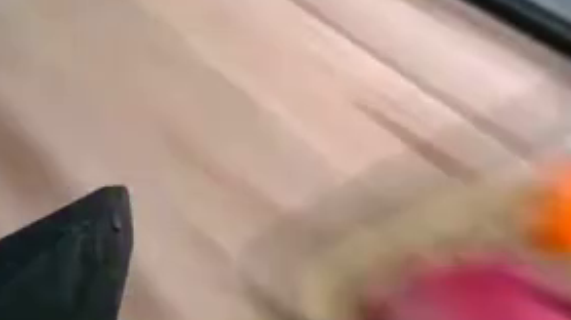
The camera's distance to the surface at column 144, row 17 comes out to 21.2 inches.
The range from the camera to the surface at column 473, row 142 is 16.8 inches.
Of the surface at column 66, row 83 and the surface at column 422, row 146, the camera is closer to the surface at column 422, row 146.
